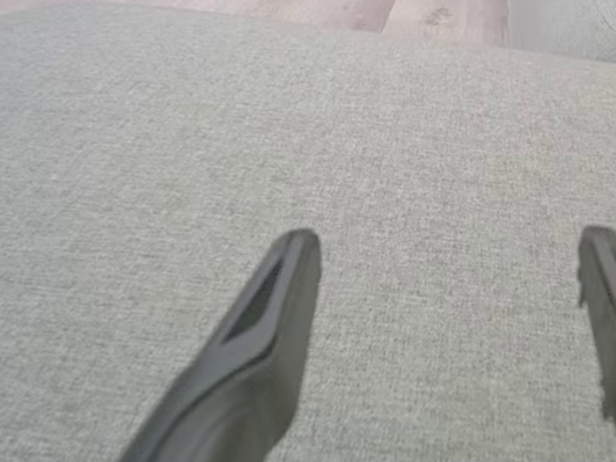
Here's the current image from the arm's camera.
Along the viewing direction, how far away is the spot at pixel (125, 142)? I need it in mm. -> about 289mm
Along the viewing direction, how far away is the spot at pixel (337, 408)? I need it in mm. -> about 182mm
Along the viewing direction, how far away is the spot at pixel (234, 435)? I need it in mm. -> about 82mm
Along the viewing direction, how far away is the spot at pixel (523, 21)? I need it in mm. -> about 951mm
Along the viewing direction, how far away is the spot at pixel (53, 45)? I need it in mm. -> about 387mm
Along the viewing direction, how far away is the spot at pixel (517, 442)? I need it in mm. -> about 169mm
